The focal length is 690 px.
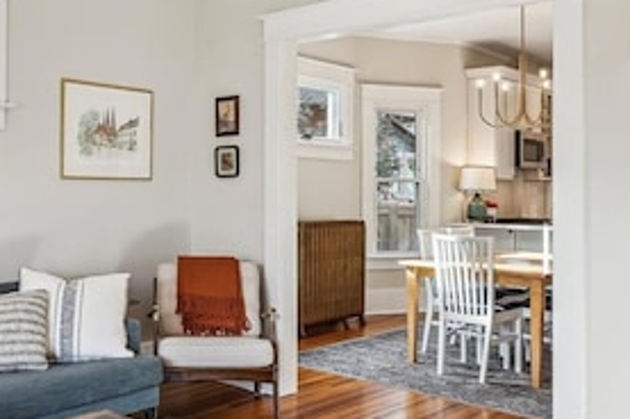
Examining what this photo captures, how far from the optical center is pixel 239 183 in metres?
4.56

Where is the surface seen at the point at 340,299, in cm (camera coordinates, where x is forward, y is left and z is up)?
(653, -18, -81)

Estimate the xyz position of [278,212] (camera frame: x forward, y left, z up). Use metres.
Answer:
(4.43, 0.25, -0.02)

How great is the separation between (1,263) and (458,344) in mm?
3902

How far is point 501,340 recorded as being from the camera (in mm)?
5536

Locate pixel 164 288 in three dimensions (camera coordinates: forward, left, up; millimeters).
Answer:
(4244, 946, -487)

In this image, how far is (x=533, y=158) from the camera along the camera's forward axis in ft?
29.2

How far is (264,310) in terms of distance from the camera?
14.4ft

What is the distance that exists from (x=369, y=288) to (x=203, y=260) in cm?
327

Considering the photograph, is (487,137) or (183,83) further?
(487,137)

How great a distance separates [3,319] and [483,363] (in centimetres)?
324

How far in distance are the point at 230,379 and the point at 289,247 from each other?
39.8 inches

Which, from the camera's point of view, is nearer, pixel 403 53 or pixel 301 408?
pixel 301 408

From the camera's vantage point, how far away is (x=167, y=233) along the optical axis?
184 inches

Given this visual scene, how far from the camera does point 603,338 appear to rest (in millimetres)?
3389

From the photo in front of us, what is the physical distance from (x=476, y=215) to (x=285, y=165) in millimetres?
3886

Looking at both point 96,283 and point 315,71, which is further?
point 315,71

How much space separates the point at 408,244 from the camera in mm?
7625

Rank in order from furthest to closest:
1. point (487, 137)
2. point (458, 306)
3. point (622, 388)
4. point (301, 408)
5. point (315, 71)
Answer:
point (487, 137) → point (315, 71) → point (458, 306) → point (301, 408) → point (622, 388)

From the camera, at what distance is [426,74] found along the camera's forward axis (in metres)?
7.66

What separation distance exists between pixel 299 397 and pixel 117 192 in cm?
173

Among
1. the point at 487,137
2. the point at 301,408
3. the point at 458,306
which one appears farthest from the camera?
the point at 487,137

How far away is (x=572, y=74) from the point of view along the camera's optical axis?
11.2 feet
